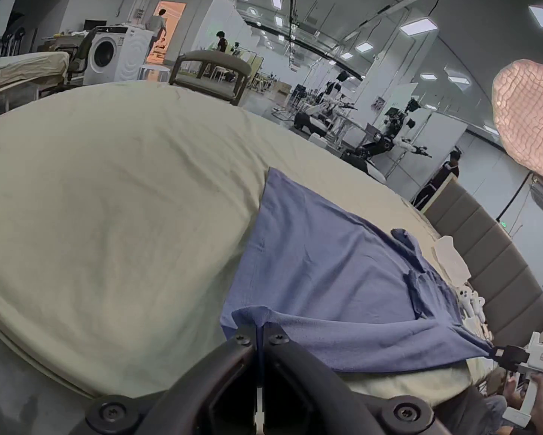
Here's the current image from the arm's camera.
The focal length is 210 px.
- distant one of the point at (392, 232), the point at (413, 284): the point at (392, 232)
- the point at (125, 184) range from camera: 26.0 cm
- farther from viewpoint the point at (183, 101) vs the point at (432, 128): the point at (432, 128)
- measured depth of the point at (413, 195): 272.0 cm
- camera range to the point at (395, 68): 445.2 cm
